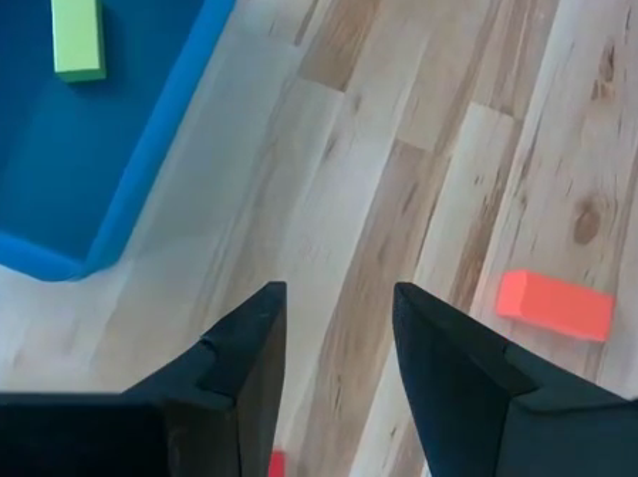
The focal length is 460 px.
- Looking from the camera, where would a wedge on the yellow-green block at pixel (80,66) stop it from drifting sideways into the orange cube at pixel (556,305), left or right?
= right
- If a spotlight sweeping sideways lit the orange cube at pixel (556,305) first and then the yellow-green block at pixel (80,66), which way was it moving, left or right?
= left
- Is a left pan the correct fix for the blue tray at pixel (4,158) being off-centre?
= yes
